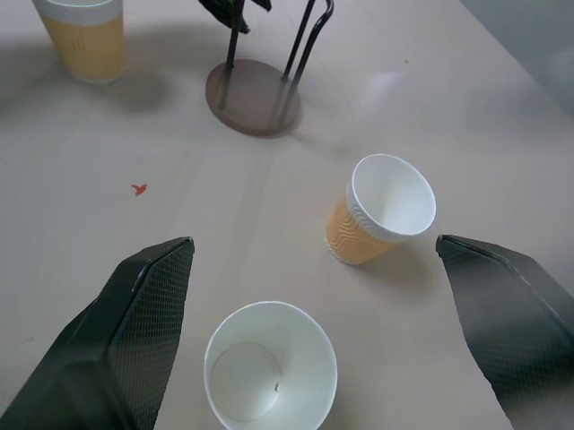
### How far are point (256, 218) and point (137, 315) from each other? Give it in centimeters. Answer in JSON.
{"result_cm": 25.8}

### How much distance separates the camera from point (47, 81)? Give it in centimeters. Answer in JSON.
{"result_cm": 32.8}

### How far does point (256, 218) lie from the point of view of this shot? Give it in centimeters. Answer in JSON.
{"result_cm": 32.3}

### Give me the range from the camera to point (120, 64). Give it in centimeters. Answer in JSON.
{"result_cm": 34.6}

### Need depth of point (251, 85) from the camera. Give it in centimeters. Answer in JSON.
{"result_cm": 39.5}

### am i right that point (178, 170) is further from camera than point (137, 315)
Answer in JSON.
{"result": true}

